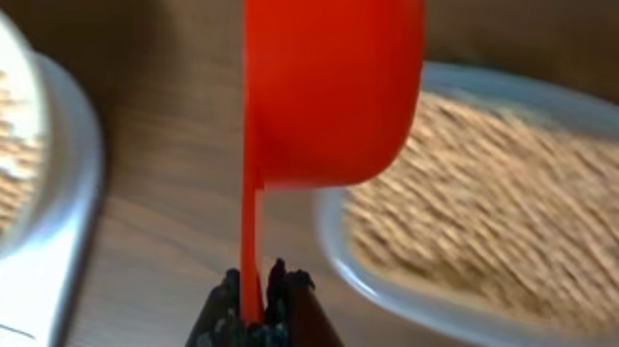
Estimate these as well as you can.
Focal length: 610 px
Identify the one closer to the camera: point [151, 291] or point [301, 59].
Point [301, 59].

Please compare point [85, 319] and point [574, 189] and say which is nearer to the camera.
Point [574, 189].

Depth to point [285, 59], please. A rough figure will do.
Roughly 9 cm.

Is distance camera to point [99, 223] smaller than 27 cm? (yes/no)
No.

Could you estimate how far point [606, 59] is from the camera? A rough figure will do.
Roughly 37 cm.

